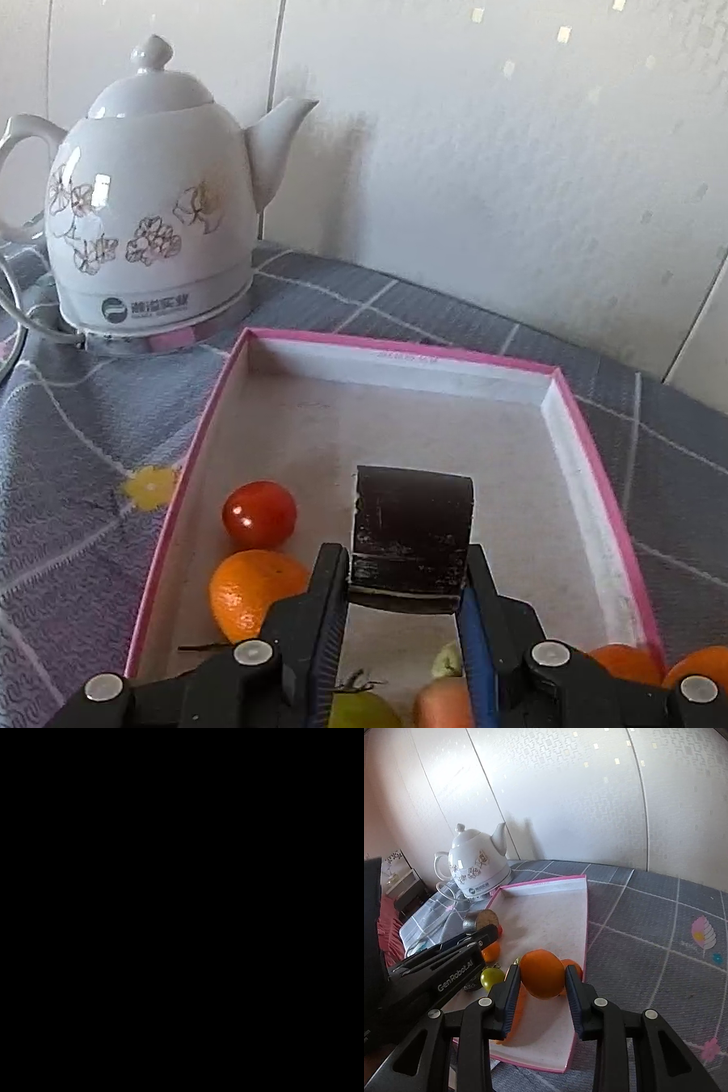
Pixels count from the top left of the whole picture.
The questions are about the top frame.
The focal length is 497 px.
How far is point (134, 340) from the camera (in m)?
0.283
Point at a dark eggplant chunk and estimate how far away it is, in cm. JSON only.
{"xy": [411, 540], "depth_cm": 10.4}
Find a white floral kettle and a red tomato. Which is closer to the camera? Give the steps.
White floral kettle: at (153, 220), depth ≈ 23.9 cm
Red tomato: at (258, 513), depth ≈ 19.2 cm
Comparison: 19.2 < 23.9
Closer: red tomato
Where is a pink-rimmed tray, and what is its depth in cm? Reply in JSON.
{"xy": [595, 463], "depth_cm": 23.9}
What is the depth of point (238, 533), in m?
0.191
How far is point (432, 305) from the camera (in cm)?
38.6
